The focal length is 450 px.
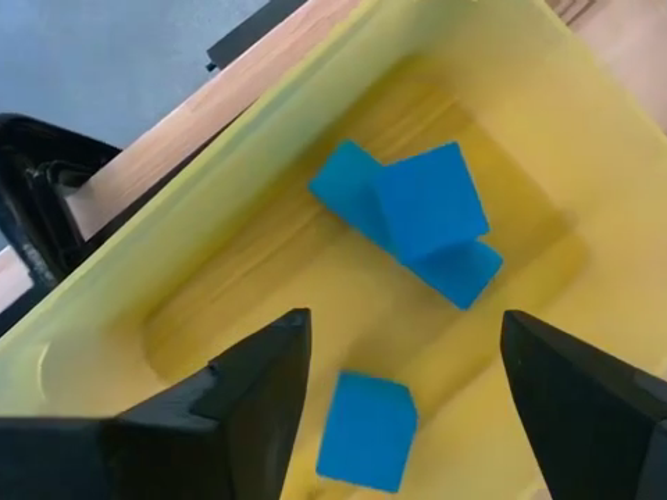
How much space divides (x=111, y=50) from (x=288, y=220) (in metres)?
1.083

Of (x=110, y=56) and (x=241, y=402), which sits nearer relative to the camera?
(x=241, y=402)

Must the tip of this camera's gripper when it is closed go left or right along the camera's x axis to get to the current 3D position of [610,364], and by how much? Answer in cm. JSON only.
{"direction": "right", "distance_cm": 2.8}

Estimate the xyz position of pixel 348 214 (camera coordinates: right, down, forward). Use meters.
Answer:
(0.006, -0.013, 0.163)

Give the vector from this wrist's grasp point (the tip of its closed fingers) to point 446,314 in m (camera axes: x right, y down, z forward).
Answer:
(0.026, 0.006, 0.071)

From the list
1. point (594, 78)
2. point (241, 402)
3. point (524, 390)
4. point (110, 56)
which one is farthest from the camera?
point (110, 56)

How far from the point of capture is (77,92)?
1.060m

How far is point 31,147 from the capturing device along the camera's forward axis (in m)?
0.171

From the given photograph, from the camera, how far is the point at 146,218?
124 mm

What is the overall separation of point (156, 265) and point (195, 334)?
40 mm

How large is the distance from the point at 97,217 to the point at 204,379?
142 millimetres

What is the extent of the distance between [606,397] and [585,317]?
125 mm

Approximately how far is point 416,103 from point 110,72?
1.079 meters

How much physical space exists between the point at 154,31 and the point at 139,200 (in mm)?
1034

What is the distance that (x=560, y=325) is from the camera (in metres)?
0.175

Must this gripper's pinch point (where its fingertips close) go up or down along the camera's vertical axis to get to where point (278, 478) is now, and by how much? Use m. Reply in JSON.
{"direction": "down", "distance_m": 0.021}

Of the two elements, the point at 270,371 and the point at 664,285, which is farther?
the point at 664,285

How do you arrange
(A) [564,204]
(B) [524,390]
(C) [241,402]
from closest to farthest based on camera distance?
1. (C) [241,402]
2. (B) [524,390]
3. (A) [564,204]

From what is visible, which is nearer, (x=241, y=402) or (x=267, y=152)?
(x=241, y=402)

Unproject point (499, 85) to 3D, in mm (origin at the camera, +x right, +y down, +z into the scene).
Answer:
(59, -58, 154)

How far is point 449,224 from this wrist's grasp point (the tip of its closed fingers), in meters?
0.042

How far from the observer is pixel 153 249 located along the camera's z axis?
0.478ft

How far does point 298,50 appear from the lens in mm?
182

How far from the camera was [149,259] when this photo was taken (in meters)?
0.150

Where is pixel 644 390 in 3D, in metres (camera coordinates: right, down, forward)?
(0.047, 0.022, 0.064)

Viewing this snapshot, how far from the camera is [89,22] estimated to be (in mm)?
1056

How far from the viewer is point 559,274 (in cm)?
17.5
